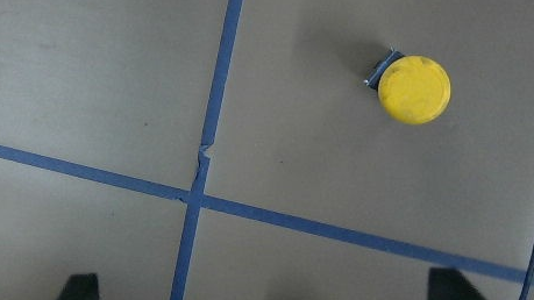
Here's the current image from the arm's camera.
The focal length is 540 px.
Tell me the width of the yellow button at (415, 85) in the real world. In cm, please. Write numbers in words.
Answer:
four centimetres
